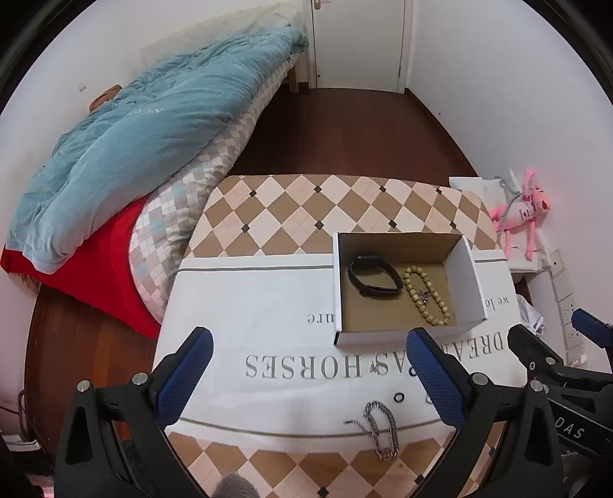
In this picture, how far from the camera is the cloth at (268, 307) in inches? Digits only.

12

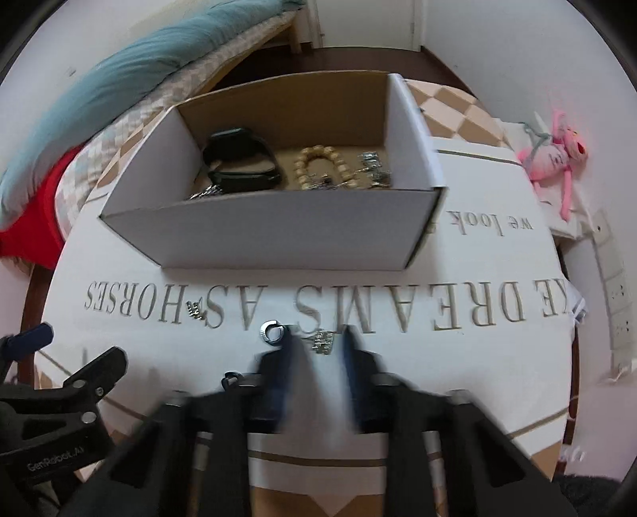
In this picture, how far from the camera is the white cardboard box at (279, 227) in inches? Digits only.

4

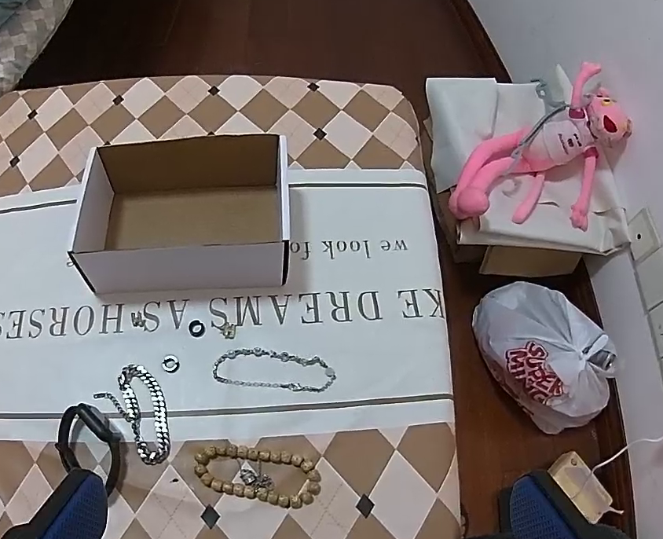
In this picture, how far from the camera is the plastic bag at (544, 368) in inches? Digits only.

28

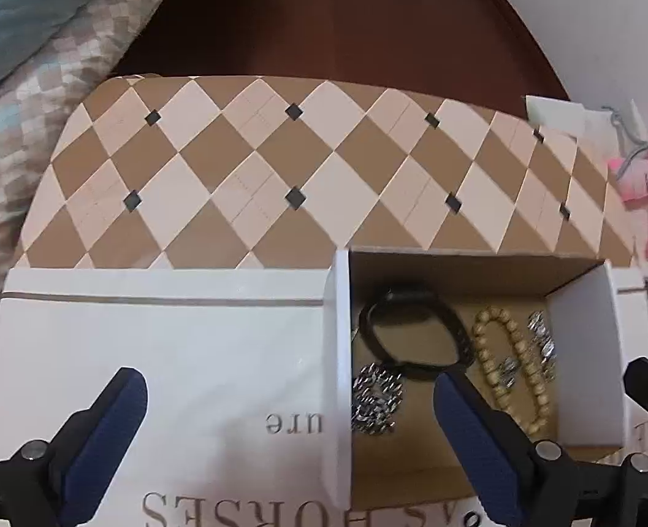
In this picture, how far from the camera is the open cardboard box at (586, 357) in inches? Digits only.

8

